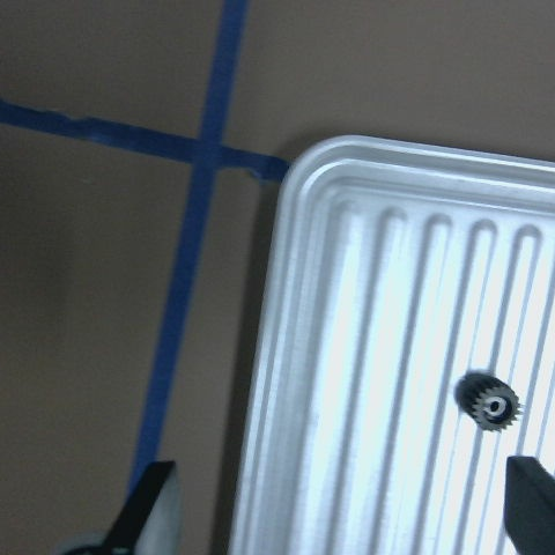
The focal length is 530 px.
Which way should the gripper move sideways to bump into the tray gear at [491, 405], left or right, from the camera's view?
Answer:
right
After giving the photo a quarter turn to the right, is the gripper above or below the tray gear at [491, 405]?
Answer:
above
